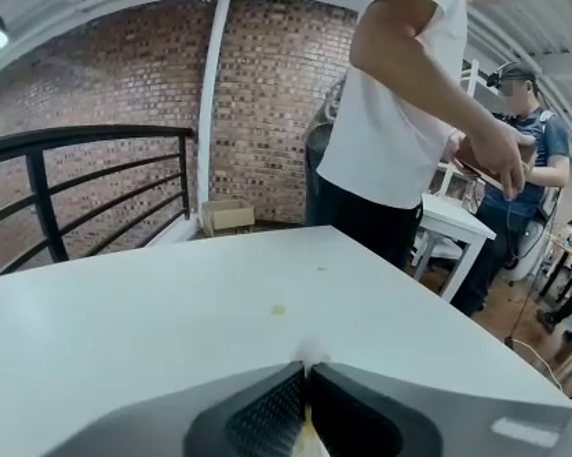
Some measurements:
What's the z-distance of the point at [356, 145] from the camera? 16 inches
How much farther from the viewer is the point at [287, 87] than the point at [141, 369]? 68 inches
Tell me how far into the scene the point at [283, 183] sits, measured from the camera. 86 inches
